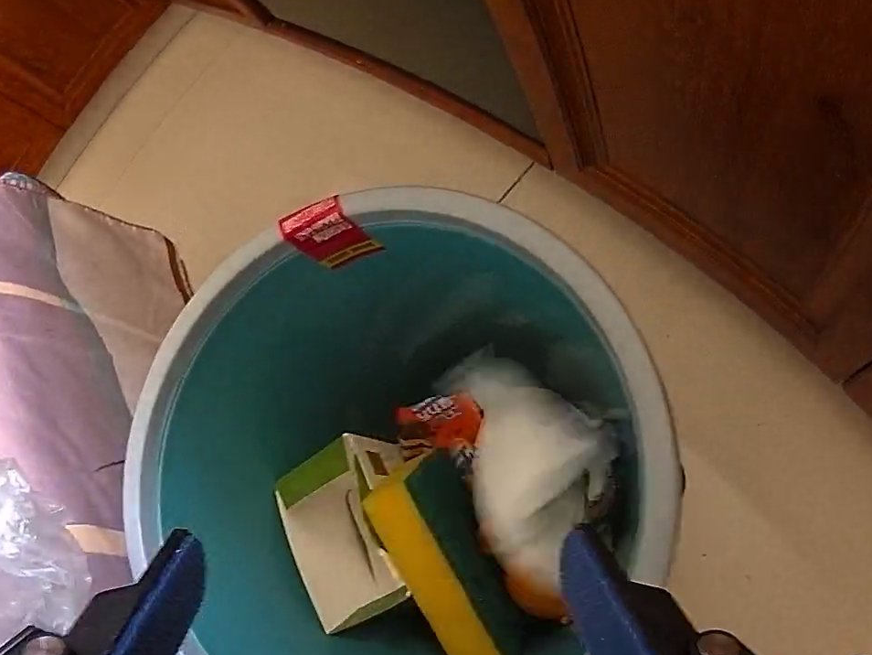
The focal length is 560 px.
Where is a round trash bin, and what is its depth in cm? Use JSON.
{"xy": [288, 352], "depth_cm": 28.9}
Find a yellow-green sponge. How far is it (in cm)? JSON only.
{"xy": [420, 513], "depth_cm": 25.6}
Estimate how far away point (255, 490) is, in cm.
31.2
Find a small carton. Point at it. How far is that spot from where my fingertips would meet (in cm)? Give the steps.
Where the fingertips would meet: pixel (387, 545), depth ≈ 12.9 cm
Small carton: pixel (348, 575), depth ≈ 29.1 cm
Ahead = object depth - fingertip depth = 29.1 - 12.9 = 16.2 cm
Right of the fingertips ≈ -2.0 cm
Down from the fingertips ≈ 6.3 cm
Straight-line distance = √(ahead² + right² + down²) = √(16.2² + (-2.0)² + 6.3²) = 17.5 cm
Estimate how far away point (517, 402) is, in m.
0.265
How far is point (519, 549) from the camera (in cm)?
26.1
